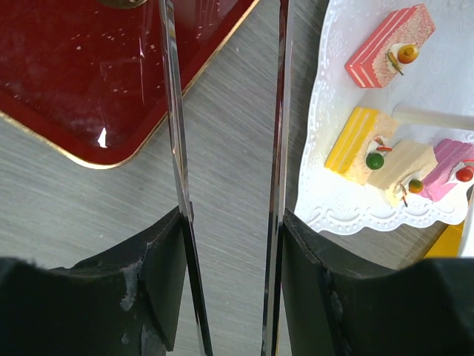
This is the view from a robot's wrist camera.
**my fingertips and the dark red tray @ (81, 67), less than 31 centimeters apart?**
yes

